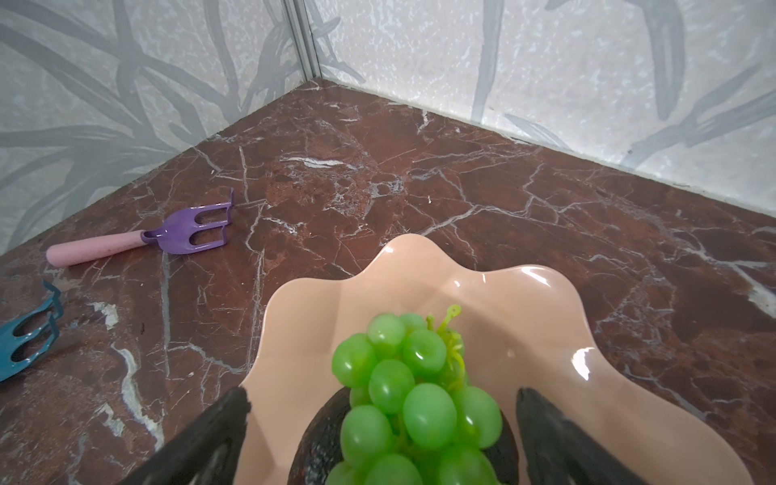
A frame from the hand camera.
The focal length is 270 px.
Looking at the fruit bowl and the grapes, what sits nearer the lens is the grapes.
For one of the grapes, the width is 18 mm.
